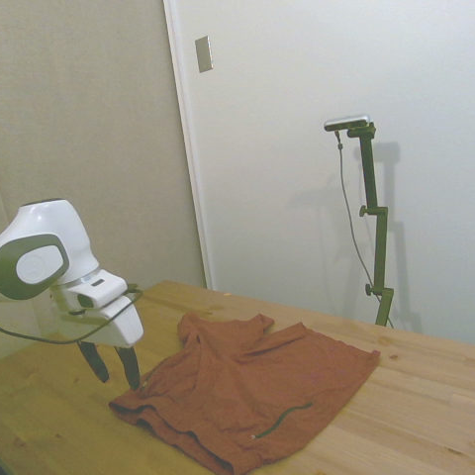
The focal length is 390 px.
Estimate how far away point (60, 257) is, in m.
0.583
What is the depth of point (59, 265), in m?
0.579
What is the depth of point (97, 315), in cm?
64.8
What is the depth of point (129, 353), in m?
0.674
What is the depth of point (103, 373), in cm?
74.0
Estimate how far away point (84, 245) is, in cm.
64.4
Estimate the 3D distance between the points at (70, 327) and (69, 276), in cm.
13.2
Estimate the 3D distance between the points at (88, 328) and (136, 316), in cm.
9.9
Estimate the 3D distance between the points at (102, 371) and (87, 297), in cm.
20.6
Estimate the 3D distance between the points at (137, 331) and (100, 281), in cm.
10.1
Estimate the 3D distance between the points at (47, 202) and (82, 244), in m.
0.086
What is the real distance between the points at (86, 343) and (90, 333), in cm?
5.4
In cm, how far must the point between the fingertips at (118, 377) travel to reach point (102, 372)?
4.0
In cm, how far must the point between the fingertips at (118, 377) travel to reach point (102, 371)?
4.1
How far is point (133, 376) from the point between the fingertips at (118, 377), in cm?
5.1
